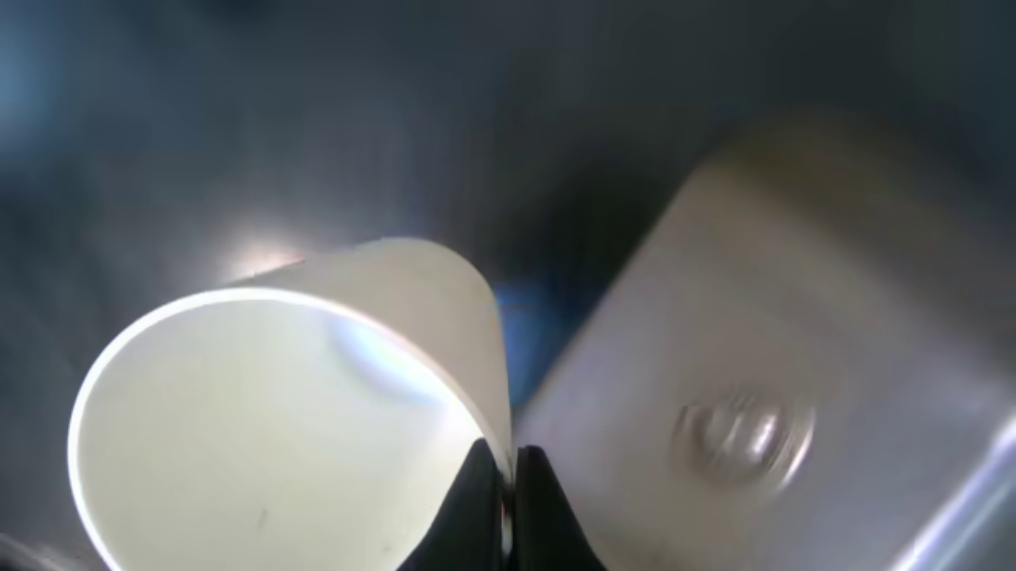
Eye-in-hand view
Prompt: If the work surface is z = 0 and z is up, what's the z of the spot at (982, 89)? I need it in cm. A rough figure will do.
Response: It's 0 centimetres up.

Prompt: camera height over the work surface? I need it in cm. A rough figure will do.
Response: The camera is at 26 centimetres.

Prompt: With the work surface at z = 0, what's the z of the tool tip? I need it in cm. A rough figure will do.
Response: The drop is 17 centimetres.

